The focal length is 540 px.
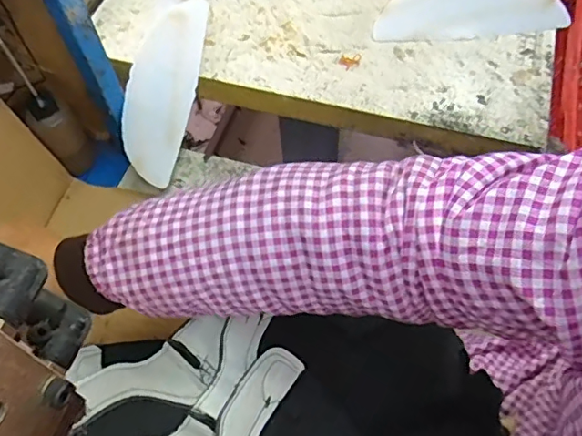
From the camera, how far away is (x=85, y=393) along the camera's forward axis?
0.427m

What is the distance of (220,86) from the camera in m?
0.596

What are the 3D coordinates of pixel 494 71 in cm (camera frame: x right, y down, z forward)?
(22.0, -15.9, 58.6)

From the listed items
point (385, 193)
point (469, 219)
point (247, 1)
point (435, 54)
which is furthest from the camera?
point (247, 1)

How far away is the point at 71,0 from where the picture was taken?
1.506 feet

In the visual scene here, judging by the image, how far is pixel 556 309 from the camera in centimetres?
25.8

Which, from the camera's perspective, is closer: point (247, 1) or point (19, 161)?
point (19, 161)

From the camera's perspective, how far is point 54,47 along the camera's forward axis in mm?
527

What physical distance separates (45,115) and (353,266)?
388mm

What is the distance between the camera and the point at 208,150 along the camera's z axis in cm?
150.7

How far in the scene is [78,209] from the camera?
0.588 meters

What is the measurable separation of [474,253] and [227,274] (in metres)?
0.157

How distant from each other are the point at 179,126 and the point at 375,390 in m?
0.335

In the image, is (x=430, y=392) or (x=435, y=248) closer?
(x=435, y=248)

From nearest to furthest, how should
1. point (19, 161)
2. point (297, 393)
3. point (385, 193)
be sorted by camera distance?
1. point (385, 193)
2. point (297, 393)
3. point (19, 161)

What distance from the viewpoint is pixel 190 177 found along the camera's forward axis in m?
0.611

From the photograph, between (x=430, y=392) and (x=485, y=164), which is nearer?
(x=485, y=164)

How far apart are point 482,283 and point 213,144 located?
1.266m

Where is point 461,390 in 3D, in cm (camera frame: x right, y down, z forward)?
(14.8, 15.0, 48.2)

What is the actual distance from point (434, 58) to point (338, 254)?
35.3 centimetres

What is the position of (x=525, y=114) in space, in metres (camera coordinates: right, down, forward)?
(0.239, -0.106, 0.553)

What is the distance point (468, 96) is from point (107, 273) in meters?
0.402

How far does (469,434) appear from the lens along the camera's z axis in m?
0.460
